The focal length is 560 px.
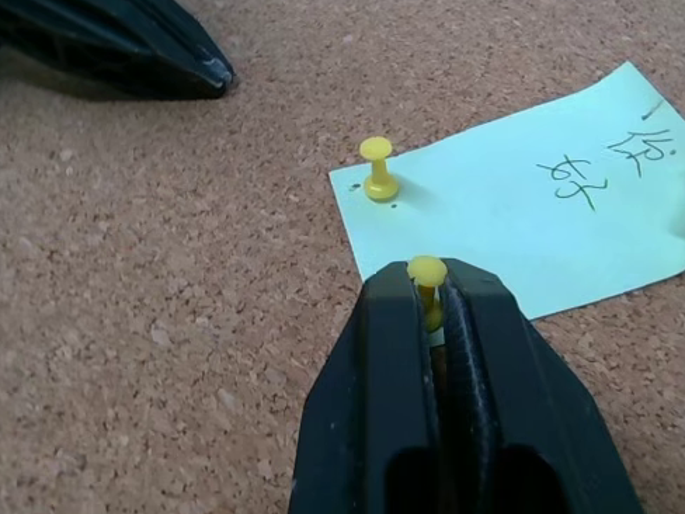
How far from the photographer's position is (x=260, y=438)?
93mm

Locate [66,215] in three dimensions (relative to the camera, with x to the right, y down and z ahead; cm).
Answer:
(-6.4, -1.0, 13.1)

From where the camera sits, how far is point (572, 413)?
0.062 m

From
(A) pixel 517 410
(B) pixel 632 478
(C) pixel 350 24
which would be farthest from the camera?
(C) pixel 350 24

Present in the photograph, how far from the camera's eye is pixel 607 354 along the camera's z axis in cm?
9.3

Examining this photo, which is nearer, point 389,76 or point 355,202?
point 355,202

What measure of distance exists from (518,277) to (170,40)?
0.349ft

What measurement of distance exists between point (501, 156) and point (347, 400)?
7.9 cm

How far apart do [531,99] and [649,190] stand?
39mm

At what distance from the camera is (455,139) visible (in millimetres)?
129

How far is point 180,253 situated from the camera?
11.9 centimetres

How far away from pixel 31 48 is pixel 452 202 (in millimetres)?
117

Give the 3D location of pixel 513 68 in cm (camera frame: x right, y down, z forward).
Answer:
(4.6, -5.1, 14.3)

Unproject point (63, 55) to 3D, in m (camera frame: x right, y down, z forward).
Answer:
(-0.073, -0.053, 0.144)

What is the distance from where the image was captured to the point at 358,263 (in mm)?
111

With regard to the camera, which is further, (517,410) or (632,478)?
(632,478)

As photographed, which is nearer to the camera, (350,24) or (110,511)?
(110,511)

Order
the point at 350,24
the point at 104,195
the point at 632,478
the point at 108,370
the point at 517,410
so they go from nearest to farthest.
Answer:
the point at 517,410 → the point at 632,478 → the point at 108,370 → the point at 104,195 → the point at 350,24

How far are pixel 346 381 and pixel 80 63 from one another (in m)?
0.122

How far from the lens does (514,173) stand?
12.0cm

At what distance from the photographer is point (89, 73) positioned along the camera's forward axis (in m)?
0.149

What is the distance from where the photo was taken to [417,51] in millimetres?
153

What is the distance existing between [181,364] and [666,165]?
0.357 feet
